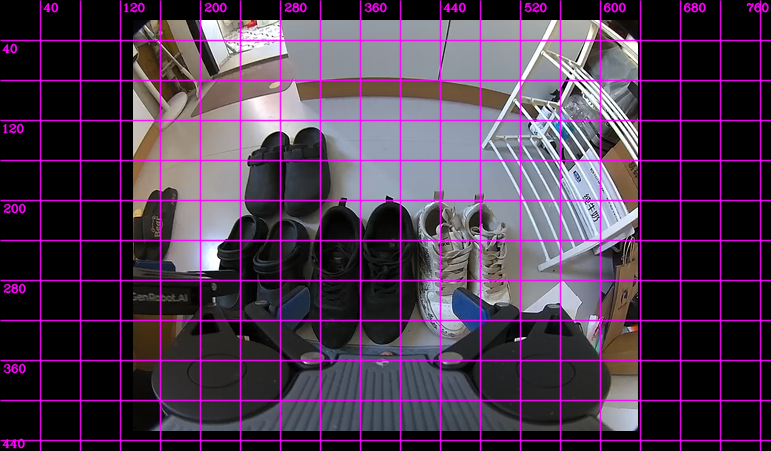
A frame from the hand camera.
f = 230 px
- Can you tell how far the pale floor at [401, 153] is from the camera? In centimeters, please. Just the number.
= 63.3
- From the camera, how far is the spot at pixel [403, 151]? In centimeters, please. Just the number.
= 63.4
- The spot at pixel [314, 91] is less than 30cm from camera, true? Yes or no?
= No
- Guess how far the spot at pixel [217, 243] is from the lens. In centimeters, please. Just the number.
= 52.6
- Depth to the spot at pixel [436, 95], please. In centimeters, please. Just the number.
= 71.6
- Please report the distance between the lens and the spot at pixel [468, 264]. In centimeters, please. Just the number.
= 44.5
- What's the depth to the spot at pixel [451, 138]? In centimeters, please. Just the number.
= 66.2
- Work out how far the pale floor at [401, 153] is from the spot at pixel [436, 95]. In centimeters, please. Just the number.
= 30.9
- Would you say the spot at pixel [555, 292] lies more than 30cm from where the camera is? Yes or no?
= Yes
